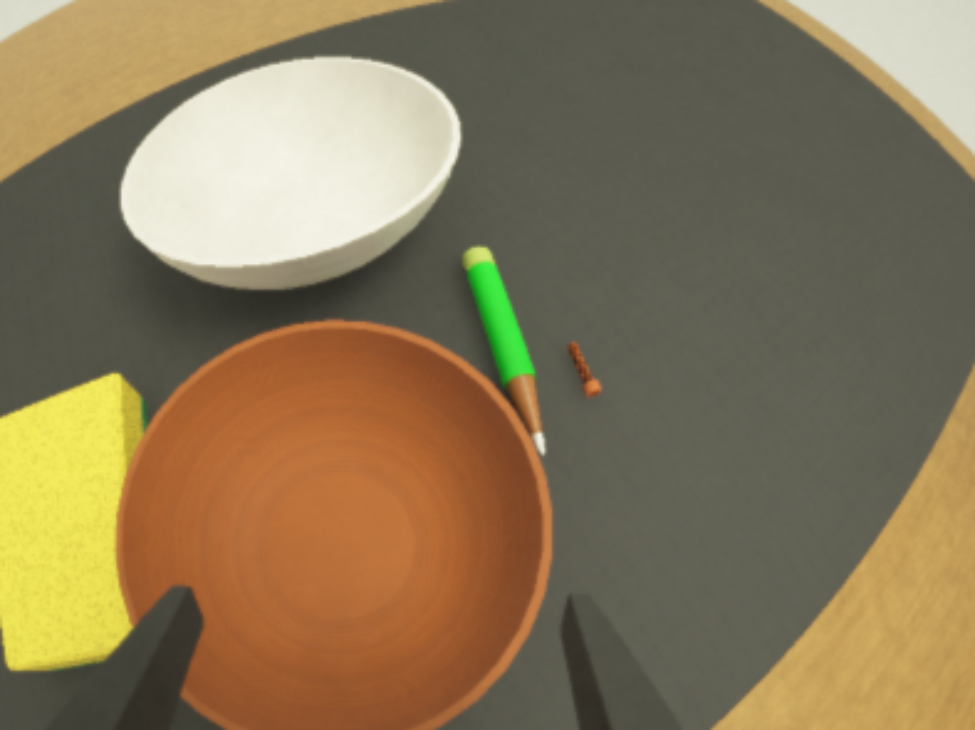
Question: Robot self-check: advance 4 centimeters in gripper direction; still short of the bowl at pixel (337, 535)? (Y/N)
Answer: Y.

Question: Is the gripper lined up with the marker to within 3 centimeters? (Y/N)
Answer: N.

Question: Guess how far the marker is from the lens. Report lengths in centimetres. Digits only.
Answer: 22.2

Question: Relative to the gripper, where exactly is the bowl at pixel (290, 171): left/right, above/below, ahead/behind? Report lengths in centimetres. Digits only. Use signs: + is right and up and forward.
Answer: -7.1, 7.8, 24.9

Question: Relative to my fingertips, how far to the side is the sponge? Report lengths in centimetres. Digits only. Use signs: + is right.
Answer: -13.4

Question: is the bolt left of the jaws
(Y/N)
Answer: N.

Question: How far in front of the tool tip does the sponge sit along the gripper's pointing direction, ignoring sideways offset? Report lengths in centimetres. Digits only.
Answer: 6.7

